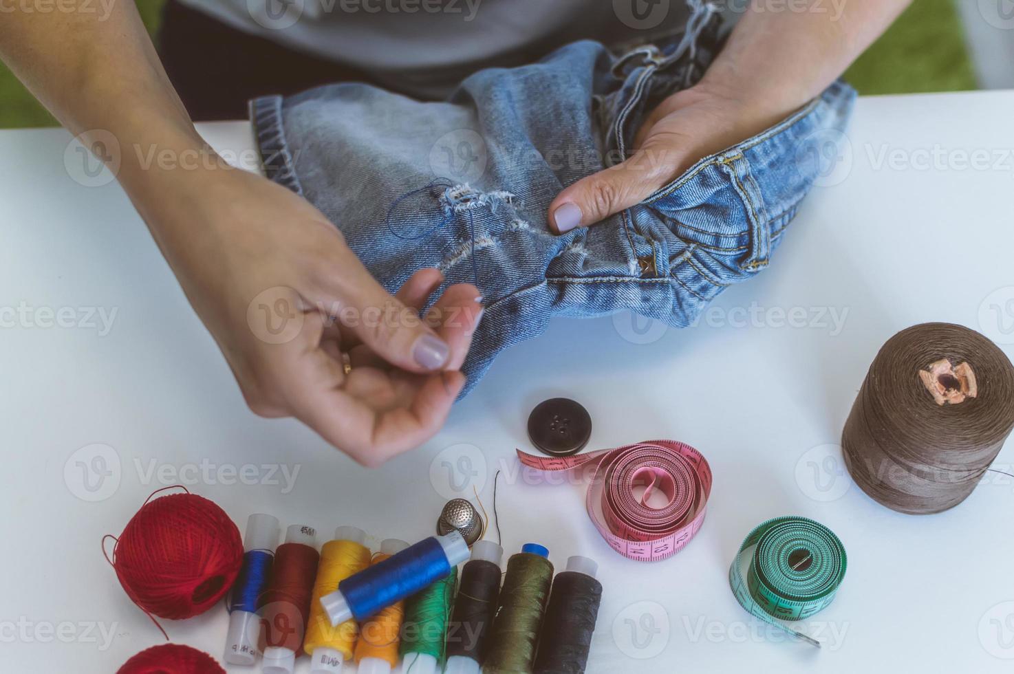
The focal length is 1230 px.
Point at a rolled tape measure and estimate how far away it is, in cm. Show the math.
Location: (633, 511)
Edge pixels: (517, 456), (704, 513)
Apparent size = √((704 - 517)² + (513 - 456)²) = 195 px
Physical size ≈ 8.3 cm
Distance = focal length · physical size / apparent size = 1230 · 8.3 / 195 = 52.4 cm
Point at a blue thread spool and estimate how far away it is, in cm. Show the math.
Location: (252, 588)
Edge pixels: (235, 663), (265, 515)
Apparent size = √((265 - 235)² + (663 - 515)²) = 151 px
Physical size ≈ 6.2 cm
Distance = focal length · physical size / apparent size = 1230 · 6.2 / 151 = 50.5 cm
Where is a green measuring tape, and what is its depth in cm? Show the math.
Location: (789, 571)
Edge pixels: (753, 614), (825, 527)
Apparent size = √((825 - 753)² + (614 - 527)²) = 113 px
Physical size ≈ 4.6 cm
Distance = focal length · physical size / apparent size = 1230 · 4.6 / 113 = 50.1 cm
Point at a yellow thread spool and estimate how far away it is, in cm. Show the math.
Location: (327, 582)
Edge pixels: (321, 673), (347, 527)
Apparent size = √((347 - 321)² + (673 - 527)²) = 148 px
Physical size ≈ 6.1 cm
Distance = focal length · physical size / apparent size = 1230 · 6.1 / 148 = 50.7 cm
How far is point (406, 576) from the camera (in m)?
0.494
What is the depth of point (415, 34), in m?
0.619
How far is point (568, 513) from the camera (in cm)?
53.2
